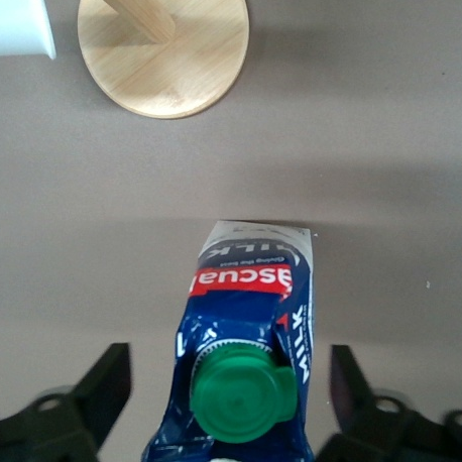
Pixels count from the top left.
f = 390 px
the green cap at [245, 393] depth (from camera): 5 inches
